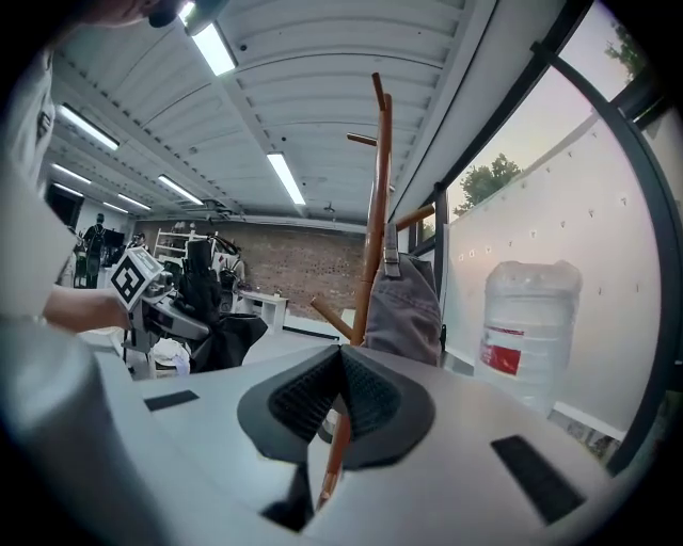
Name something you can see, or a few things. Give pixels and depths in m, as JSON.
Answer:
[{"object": "garment", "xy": [404, 309], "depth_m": 0.177}, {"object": "stand", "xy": [372, 213], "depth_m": 0.254}]

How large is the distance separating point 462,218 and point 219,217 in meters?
5.131

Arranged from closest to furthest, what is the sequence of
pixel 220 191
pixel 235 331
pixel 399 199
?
1. pixel 235 331
2. pixel 399 199
3. pixel 220 191

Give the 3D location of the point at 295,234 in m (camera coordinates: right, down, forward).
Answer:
(-1.130, -0.827, 3.694)

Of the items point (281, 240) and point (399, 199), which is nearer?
point (399, 199)

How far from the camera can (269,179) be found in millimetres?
2554

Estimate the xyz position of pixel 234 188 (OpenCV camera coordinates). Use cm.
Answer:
(-231.0, -172.0, 285.2)

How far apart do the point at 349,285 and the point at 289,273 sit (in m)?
1.387

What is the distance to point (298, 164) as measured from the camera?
2.163 m

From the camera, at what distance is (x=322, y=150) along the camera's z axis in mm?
1856

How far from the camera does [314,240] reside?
12.030 ft

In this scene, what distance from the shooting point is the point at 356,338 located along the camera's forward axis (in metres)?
0.224

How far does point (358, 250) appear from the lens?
11.890ft

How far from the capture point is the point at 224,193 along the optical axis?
120.49 inches

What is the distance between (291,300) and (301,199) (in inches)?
84.88

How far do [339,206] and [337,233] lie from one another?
616mm

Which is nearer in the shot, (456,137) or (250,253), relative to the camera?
(456,137)

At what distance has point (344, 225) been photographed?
355.5cm
